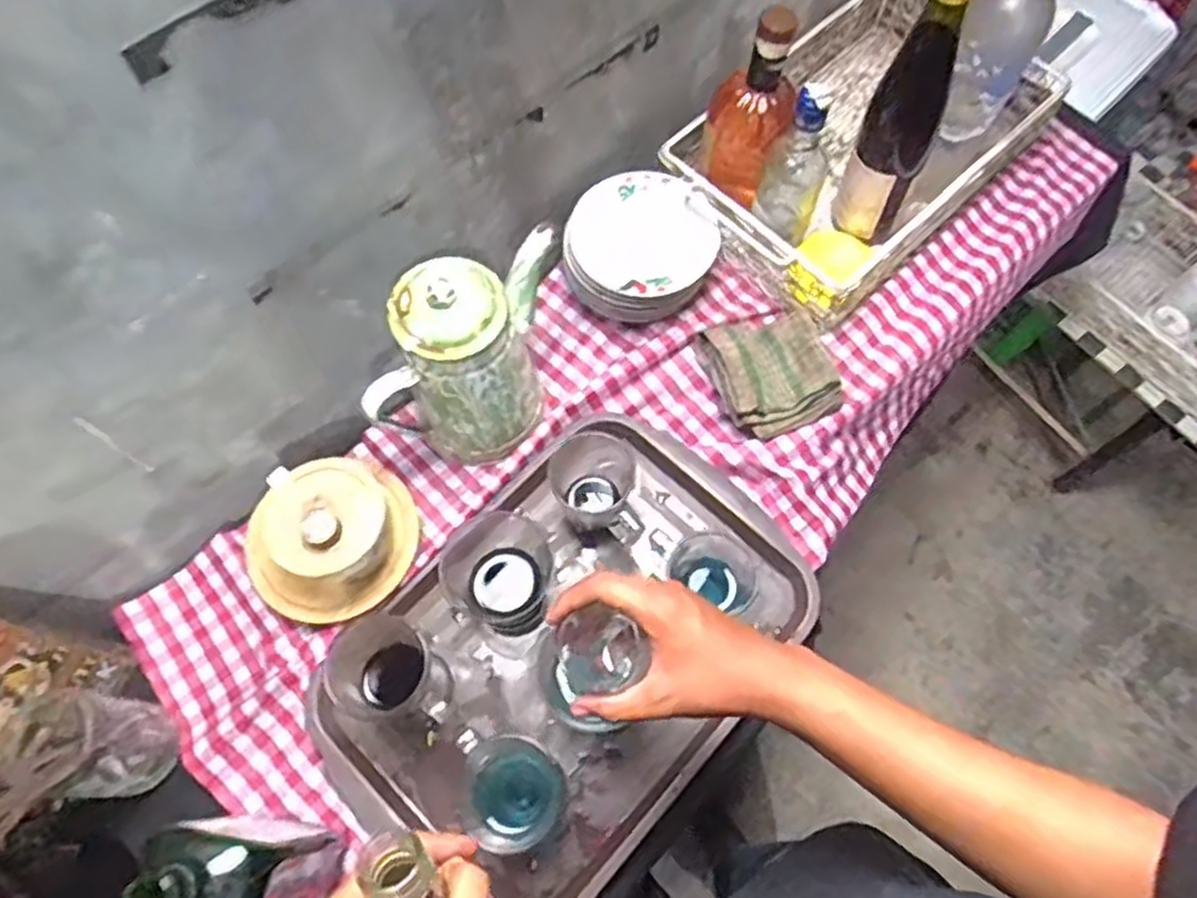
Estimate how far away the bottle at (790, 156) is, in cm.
73.3
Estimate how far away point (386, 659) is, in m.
0.598
